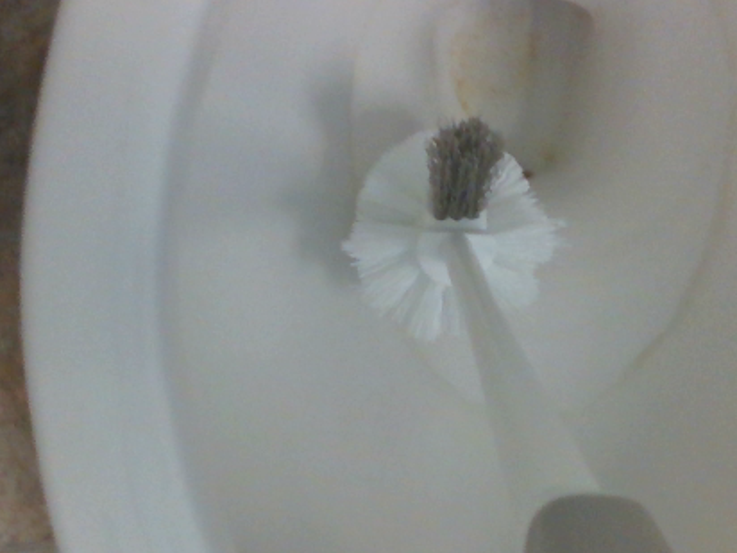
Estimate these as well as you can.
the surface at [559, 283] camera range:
492 mm
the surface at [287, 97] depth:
404 mm
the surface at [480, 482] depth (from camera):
454 mm
